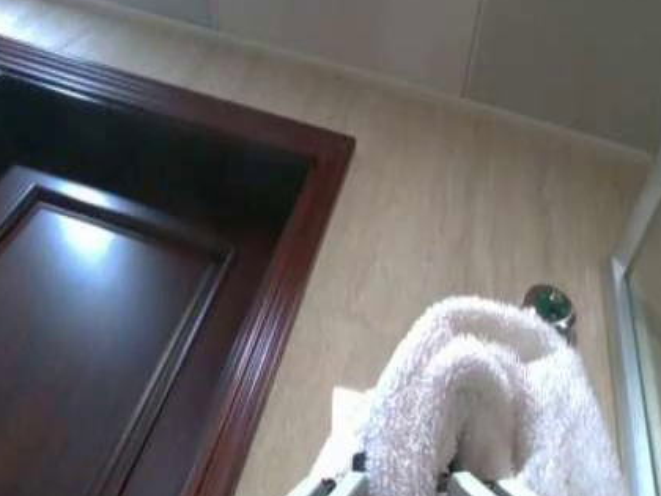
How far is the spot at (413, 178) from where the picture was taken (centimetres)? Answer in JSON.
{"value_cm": 103.5}

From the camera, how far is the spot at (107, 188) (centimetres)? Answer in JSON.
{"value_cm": 113.6}

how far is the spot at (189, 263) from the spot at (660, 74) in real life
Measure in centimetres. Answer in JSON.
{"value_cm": 99.7}

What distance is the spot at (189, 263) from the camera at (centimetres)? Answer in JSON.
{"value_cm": 102.4}

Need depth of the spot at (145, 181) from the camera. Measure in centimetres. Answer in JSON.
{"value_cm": 113.8}

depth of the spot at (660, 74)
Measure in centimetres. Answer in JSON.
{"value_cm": 102.4}

